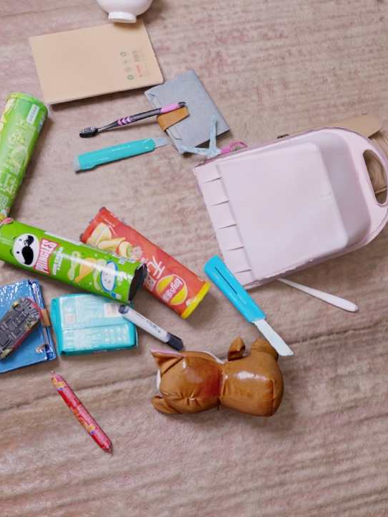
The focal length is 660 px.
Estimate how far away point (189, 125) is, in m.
1.12
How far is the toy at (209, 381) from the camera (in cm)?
100.0
